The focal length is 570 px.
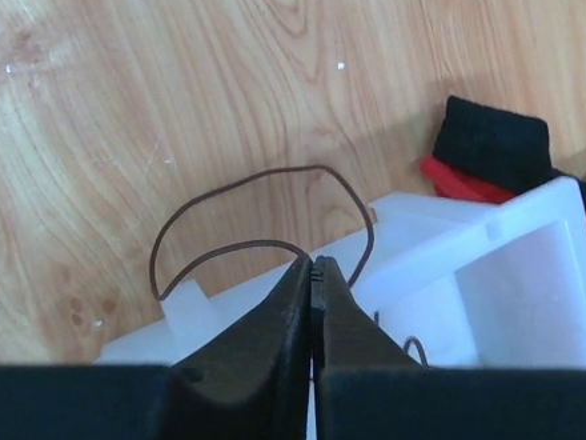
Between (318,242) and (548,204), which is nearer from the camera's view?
(548,204)

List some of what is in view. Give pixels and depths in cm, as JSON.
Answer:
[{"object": "white bin", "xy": [526, 264], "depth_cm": 20.0}]

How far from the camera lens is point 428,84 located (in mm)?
243

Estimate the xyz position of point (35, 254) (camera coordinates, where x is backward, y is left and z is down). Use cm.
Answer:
(-20.5, 8.8, 1.1)

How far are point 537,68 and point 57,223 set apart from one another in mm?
217

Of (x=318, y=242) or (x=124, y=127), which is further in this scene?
(x=318, y=242)

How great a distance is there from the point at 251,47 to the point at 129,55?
4.4cm

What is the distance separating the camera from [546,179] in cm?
20.4

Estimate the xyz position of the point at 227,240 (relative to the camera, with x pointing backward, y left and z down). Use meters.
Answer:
(-0.225, 0.025, 0.008)

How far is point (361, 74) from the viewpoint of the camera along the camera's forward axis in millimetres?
233

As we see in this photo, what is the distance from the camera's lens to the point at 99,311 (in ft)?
0.701

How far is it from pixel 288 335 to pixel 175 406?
5.7 cm

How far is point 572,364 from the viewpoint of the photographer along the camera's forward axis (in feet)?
0.656

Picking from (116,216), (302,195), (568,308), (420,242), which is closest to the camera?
(420,242)

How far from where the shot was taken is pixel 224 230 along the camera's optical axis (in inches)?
8.81

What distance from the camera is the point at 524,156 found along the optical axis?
0.665ft

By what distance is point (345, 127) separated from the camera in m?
0.234
